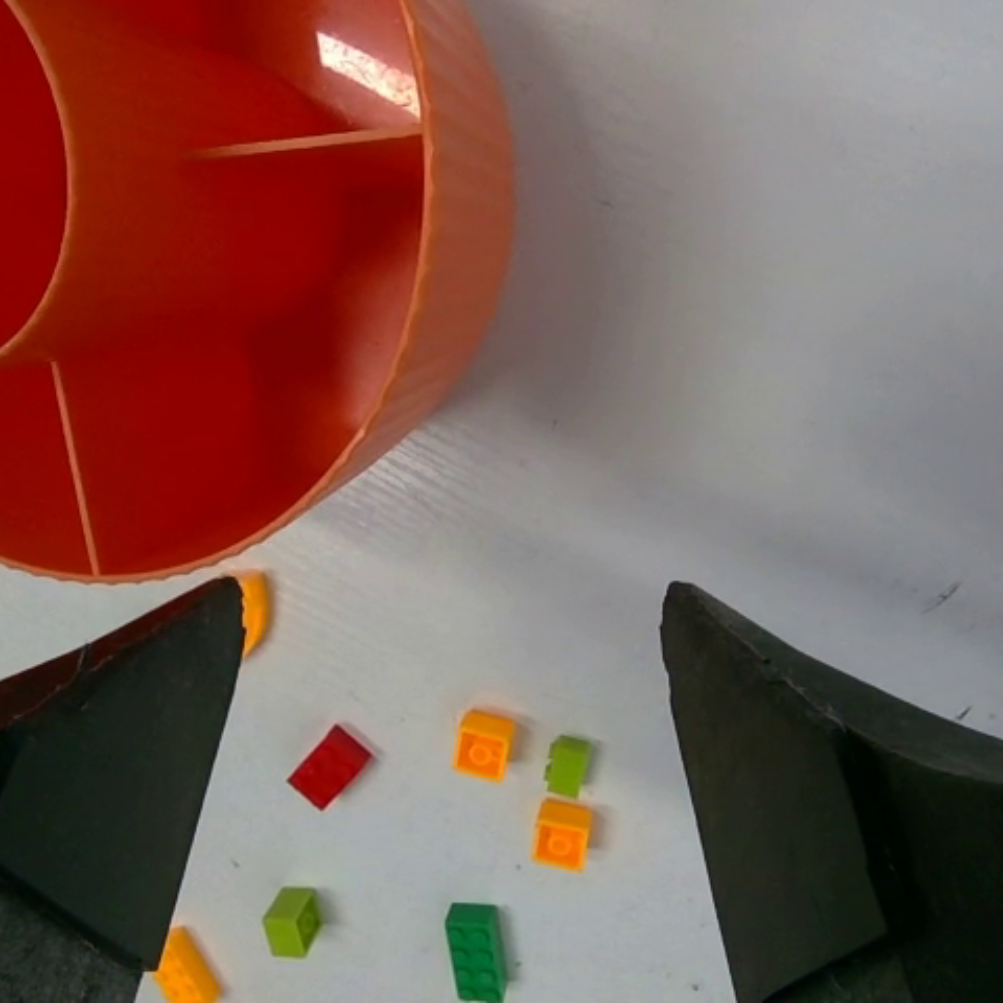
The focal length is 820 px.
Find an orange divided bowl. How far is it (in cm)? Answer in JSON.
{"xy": [143, 262], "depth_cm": 12.8}
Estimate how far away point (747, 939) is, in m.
0.101
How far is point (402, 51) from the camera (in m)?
0.186
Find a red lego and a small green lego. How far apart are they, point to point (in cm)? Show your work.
Red lego: at (339, 761), depth ≈ 26.4 cm
Small green lego: at (473, 924), depth ≈ 26.9 cm
Difference across the image ≈ 7.0 cm
Depth difference = 26.9 - 26.4 = 0.5 cm
Total distance = √(difference across the image² + depth difference²) = √(7.0² + 0.5²) = 7.0 cm
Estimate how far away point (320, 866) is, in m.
0.289
